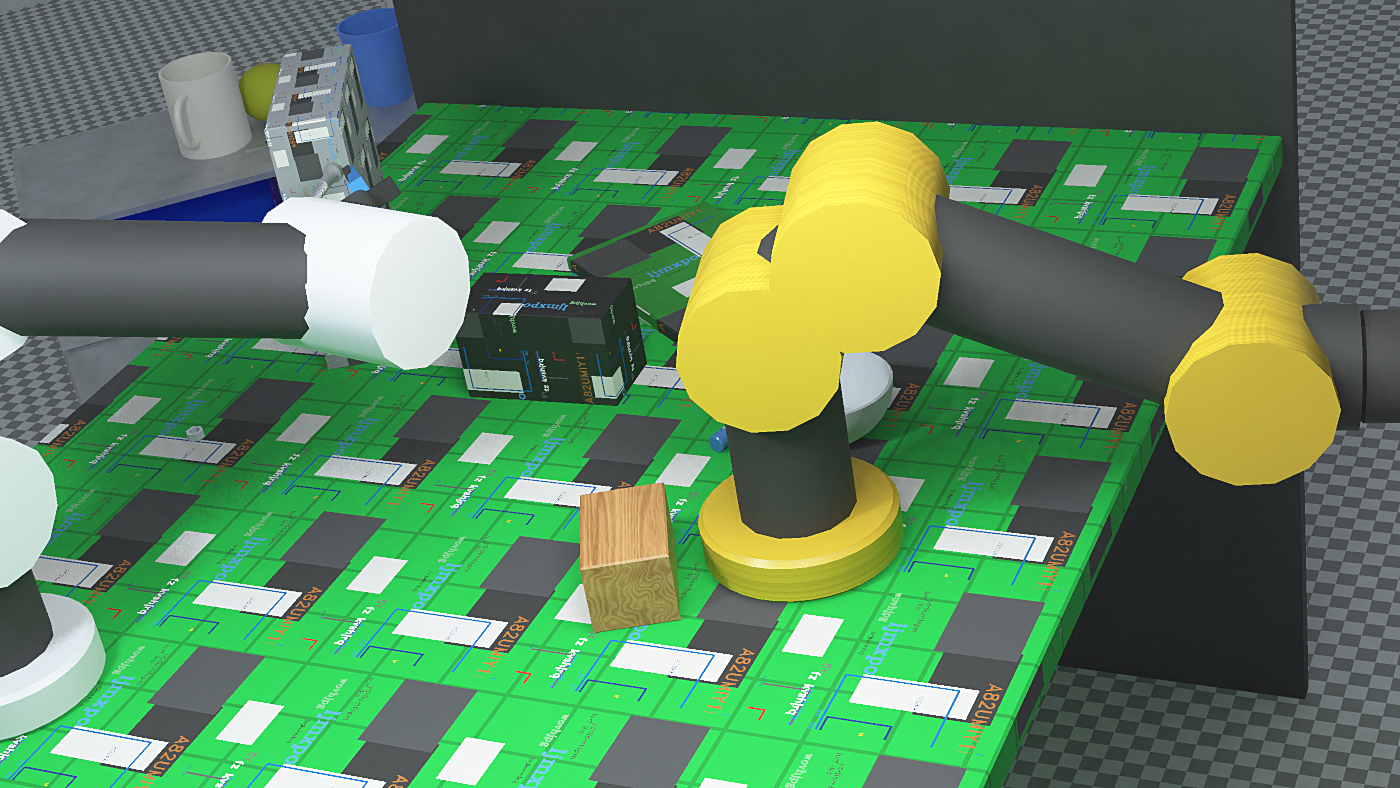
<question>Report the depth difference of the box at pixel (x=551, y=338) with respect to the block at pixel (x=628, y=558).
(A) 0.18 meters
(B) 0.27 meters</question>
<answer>B</answer>
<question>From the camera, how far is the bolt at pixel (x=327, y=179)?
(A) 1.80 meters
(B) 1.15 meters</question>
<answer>A</answer>
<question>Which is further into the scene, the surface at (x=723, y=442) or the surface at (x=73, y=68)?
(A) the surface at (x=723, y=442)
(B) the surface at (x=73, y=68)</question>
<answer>B</answer>
